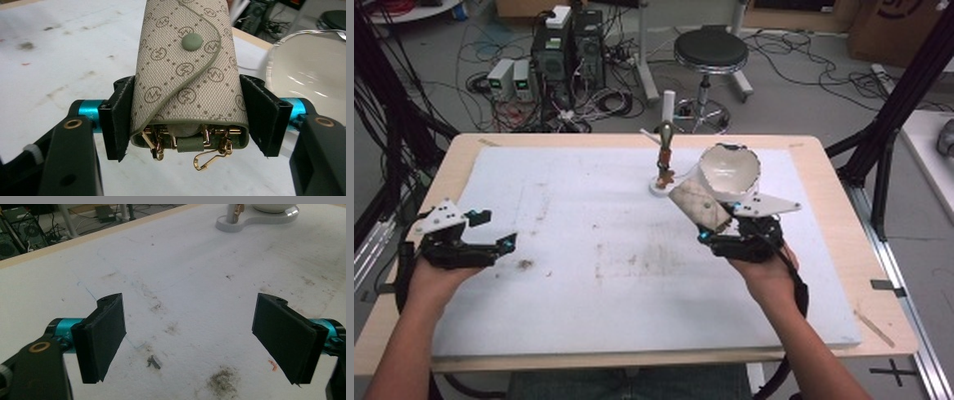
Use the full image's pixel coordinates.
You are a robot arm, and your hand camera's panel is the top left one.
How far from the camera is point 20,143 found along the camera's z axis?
0.204 m

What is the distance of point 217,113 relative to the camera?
8.5 centimetres

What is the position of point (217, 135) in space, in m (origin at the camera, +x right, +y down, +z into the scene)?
(0.023, 0.019, 0.091)

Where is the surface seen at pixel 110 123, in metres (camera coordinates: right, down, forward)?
(-0.026, 0.011, 0.075)

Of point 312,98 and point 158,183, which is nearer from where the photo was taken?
point 158,183

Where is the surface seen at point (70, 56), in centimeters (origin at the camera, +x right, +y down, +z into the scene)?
(-18.2, -7.5, 31.5)

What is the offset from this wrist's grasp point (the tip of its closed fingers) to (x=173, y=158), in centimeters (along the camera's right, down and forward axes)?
(-0.8, 6.4, 9.5)

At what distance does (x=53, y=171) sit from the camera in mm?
49

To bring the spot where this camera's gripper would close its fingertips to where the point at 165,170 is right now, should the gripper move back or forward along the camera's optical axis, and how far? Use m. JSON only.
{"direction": "forward", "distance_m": 0.086}

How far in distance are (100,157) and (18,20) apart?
1.270 ft

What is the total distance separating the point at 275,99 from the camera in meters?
0.078

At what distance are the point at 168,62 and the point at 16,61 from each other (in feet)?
1.082

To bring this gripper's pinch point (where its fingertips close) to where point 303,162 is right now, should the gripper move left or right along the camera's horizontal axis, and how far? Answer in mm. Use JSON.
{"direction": "right", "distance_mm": 41}

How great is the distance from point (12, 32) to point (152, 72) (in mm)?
416

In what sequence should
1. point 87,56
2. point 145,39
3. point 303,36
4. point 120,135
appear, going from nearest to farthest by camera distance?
1. point 120,135
2. point 145,39
3. point 303,36
4. point 87,56

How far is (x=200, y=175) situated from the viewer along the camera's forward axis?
19.7 centimetres

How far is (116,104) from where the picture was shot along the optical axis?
3.03 inches

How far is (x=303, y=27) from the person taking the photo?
66.44 inches

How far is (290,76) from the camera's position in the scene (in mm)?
246

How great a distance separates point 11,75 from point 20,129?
0.113 metres

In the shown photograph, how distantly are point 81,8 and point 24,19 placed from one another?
0.120 m

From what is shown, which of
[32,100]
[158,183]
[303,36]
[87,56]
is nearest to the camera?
[158,183]

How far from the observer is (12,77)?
0.272 meters

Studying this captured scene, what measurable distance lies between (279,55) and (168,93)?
0.674ft

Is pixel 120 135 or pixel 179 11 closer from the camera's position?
pixel 120 135

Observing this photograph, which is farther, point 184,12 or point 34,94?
point 34,94

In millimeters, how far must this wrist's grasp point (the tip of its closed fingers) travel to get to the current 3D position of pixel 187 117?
29
